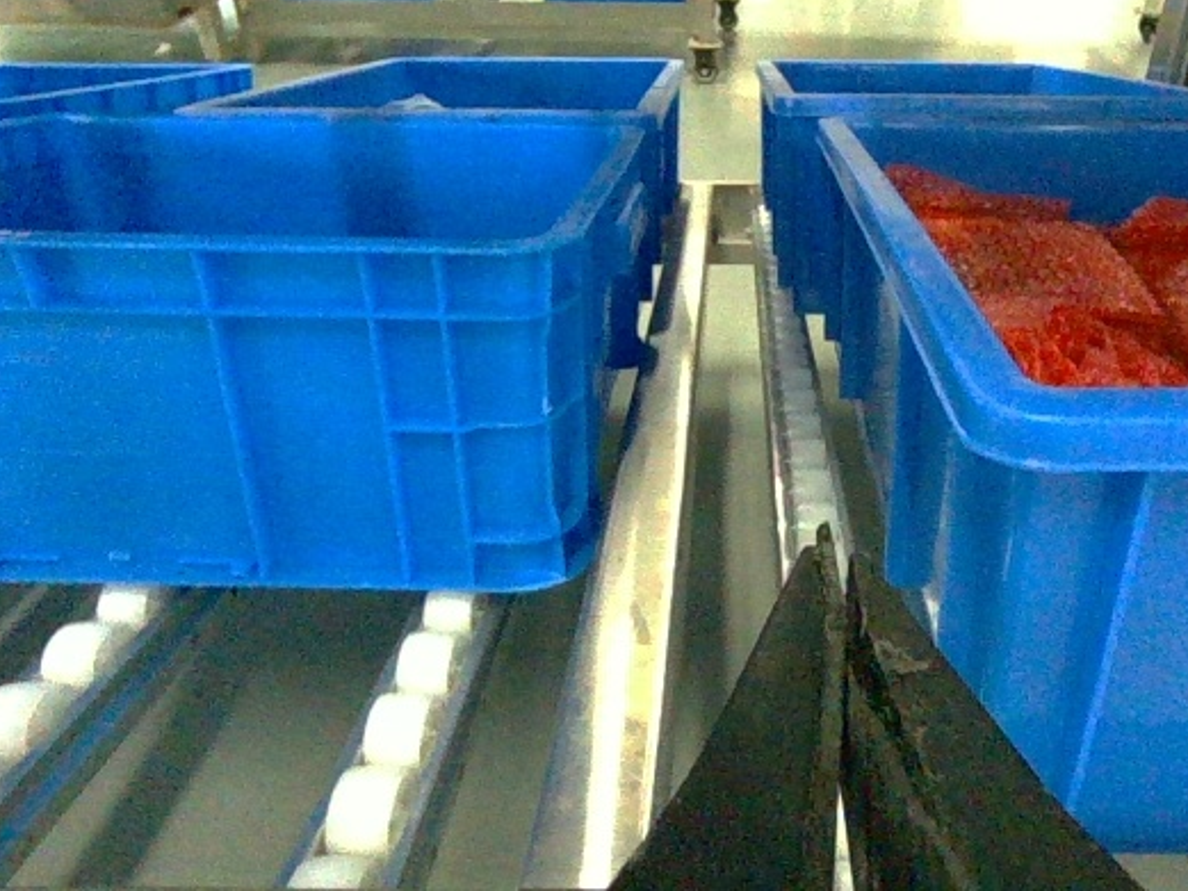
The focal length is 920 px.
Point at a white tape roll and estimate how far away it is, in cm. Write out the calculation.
Position in the image: (370, 798)
Edges: (329, 805), (404, 815)
Size in the image = sqrt((404 - 329)^2 + (815 - 805)^2) = 76 px
Physical size: about 2.6 cm
Distance from the camera = focal length * physical size / size in the image = 920 * 2.6 / 76 = 31.5 cm
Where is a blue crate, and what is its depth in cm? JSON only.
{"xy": [293, 349], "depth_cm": 36.6}
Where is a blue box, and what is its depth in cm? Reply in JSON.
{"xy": [1175, 582], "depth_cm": 24.7}
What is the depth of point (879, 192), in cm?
45.2
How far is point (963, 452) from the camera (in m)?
0.274
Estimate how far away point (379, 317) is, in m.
0.355
